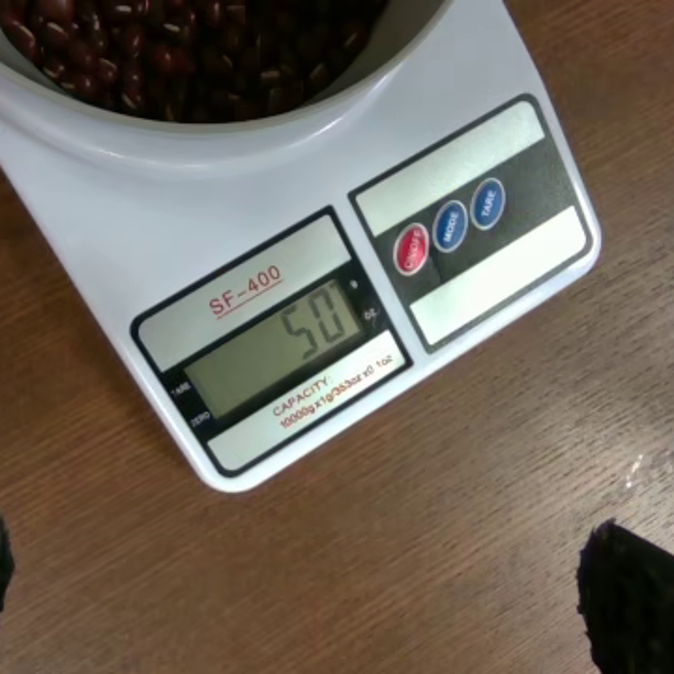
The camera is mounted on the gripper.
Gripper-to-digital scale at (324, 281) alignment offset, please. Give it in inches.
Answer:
right by 0.2 inches and up by 0.3 inches
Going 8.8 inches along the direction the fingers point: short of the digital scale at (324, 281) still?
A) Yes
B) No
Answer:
B
